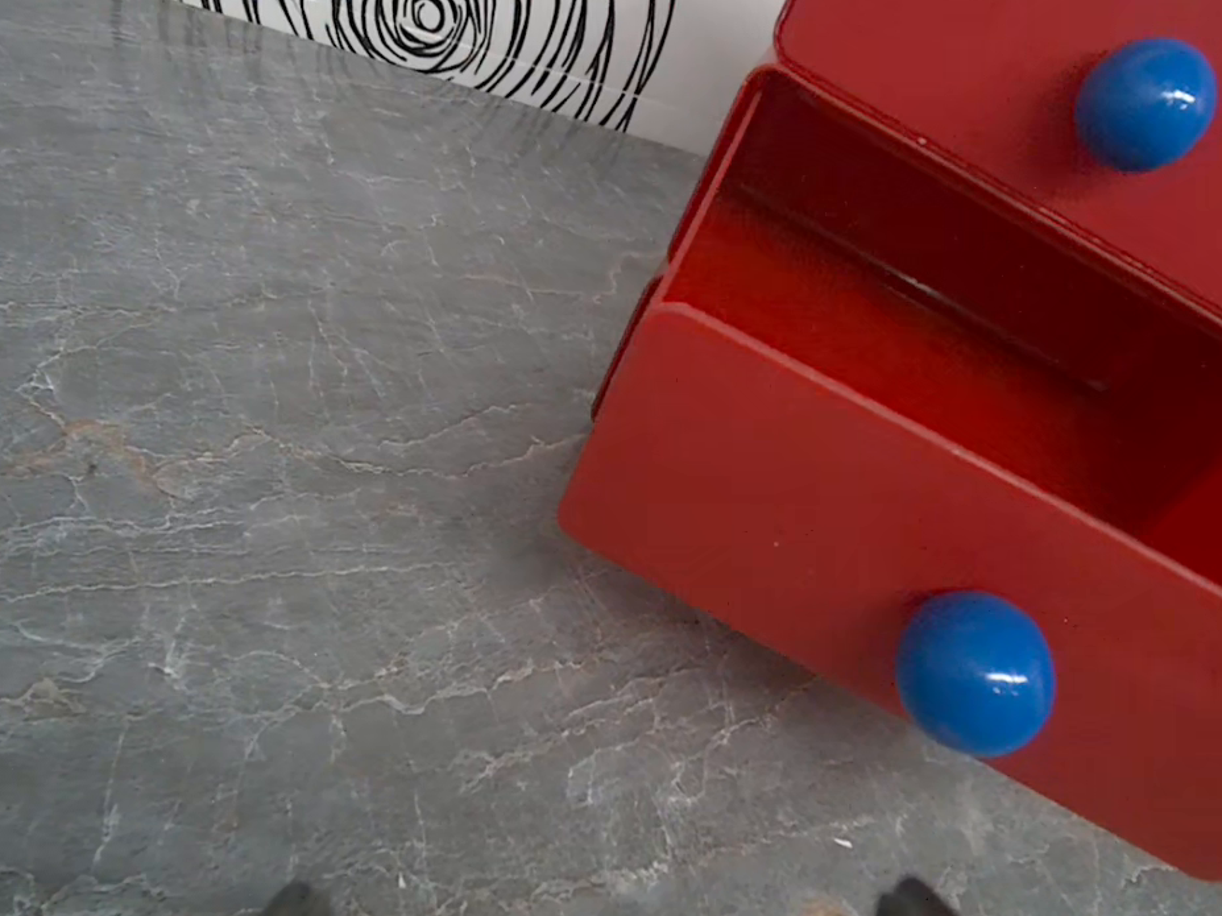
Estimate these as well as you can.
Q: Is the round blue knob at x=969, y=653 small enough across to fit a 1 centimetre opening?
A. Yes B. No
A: B
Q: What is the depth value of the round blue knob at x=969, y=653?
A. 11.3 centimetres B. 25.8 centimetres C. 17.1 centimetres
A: C
